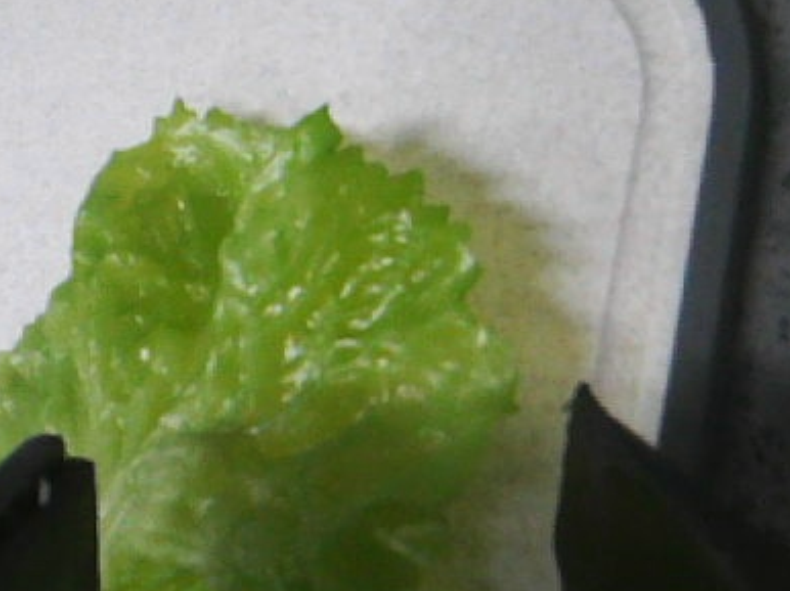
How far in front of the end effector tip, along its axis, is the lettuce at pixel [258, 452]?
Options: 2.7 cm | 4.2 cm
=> 2.7 cm
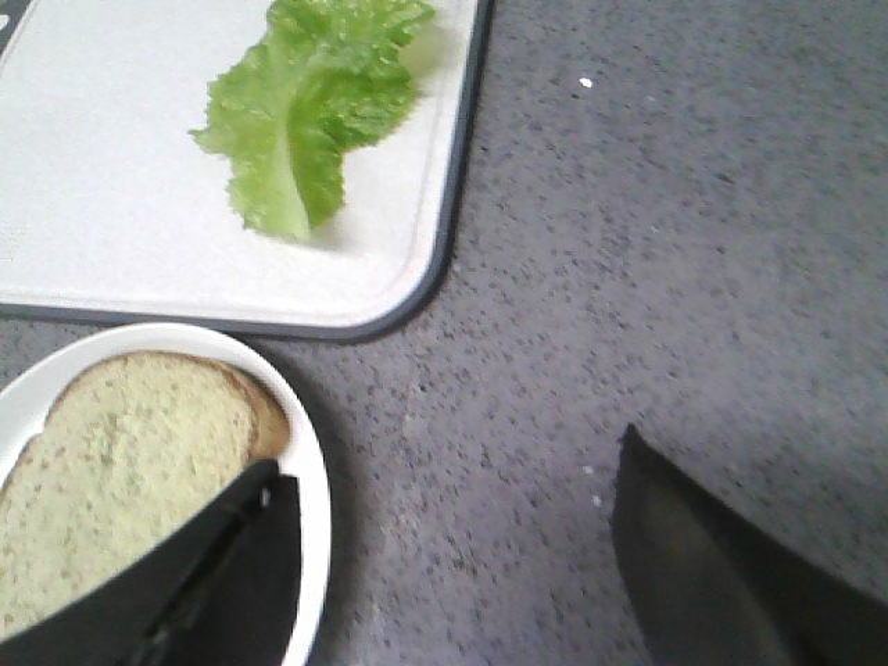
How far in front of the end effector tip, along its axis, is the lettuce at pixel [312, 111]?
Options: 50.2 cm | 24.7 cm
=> 24.7 cm
